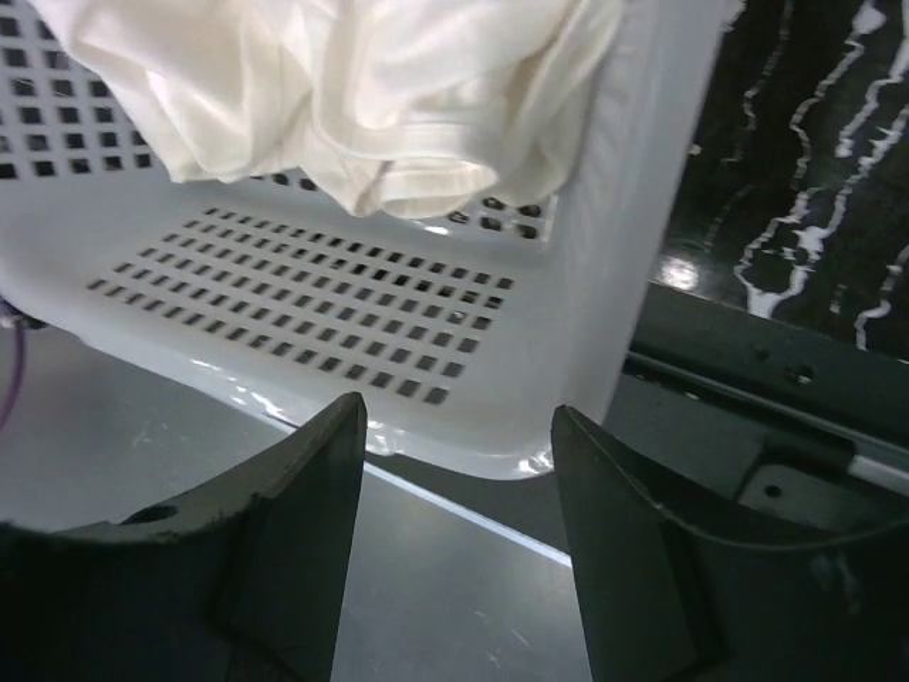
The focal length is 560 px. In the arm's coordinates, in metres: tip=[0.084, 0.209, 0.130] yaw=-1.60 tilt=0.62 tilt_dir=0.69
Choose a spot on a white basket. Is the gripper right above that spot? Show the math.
White basket: pixel (480, 318)
Where the gripper would land: (518, 349)
Offset right in the picture ~ -0.021 m
Offset up in the picture ~ 0.002 m
Picture right, in the arm's axes = (cos(yaw), sin(yaw)) = (cos(-1.60), sin(-1.60)) = (-0.029, -1.000)
Picture up, in the arm's axes = (-sin(yaw), cos(yaw)) = (1.000, -0.029)
Move = offset right * picture right + offset up * picture up = -0.021 * (-0.029, -1.000) + 0.002 * (1.000, -0.029) = (0.003, 0.021) m
Goal = tip + move = (0.084, 0.209) + (0.003, 0.021) = (0.087, 0.230) m
Distance to move = sqrt(0.003**2 + 0.021**2) = 0.021 m
Lined up (within 0.02 m)? 0.021 >= 0.02, so no
